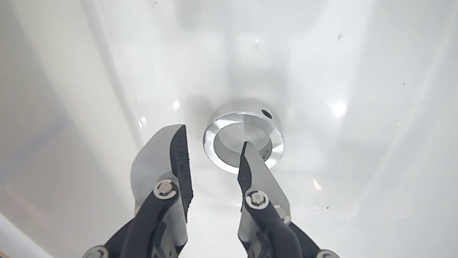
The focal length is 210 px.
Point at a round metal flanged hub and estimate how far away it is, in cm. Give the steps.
Pixel: (238, 121)
Edges: (203, 141), (281, 129)
Size in pixels = sqrt((281 - 203)^2 + (141 - 129)^2) = 79 px
Real size: about 4.8 cm
Distance from the camera = focal length * real size / size in pixels = 210 * 4.8 / 79 = 12.8 cm
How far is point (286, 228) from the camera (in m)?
0.078
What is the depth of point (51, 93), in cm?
14.3
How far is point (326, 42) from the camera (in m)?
0.097
